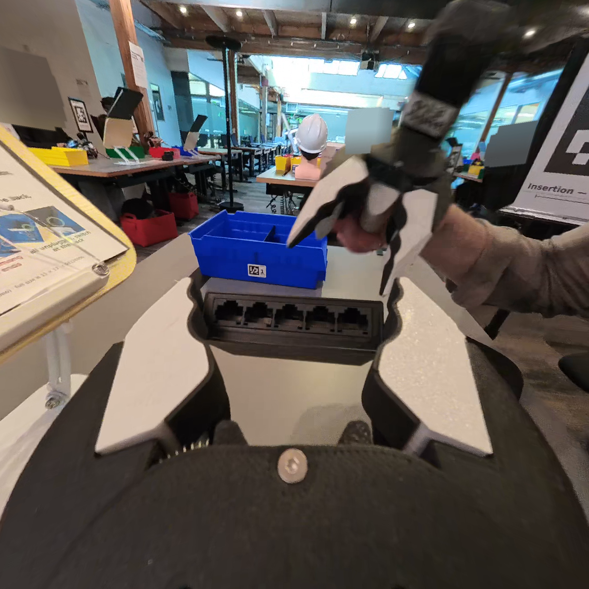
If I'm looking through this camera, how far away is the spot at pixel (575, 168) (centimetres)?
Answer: 49.9
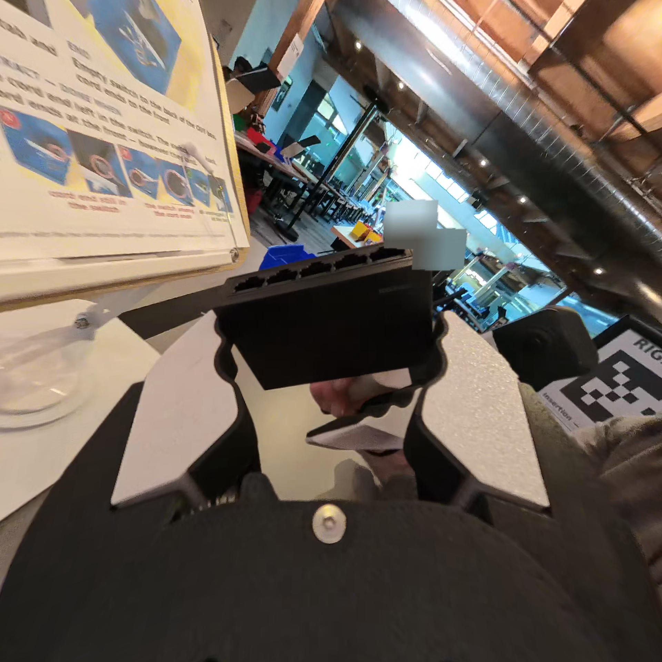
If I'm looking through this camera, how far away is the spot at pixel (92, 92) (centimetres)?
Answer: 16.0
